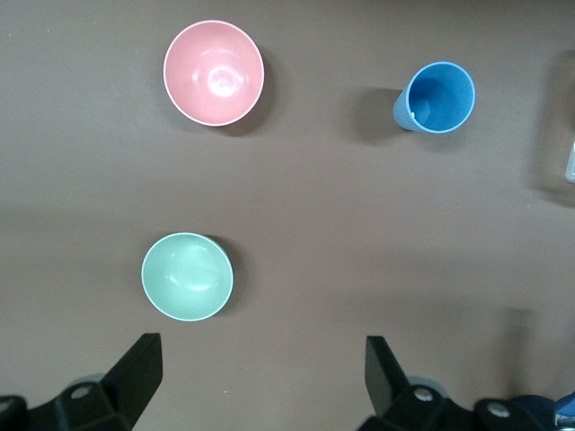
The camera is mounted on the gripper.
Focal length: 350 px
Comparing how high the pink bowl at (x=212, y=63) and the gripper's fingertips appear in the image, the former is higher.
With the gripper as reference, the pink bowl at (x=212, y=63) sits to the left.
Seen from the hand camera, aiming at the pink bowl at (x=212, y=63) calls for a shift up.
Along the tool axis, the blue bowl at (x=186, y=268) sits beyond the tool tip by 38.5 centimetres.
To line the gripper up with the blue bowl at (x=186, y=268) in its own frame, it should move 15.0 centimetres left and 6.8 centimetres down.
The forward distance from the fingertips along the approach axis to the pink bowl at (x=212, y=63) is 36.5 centimetres.
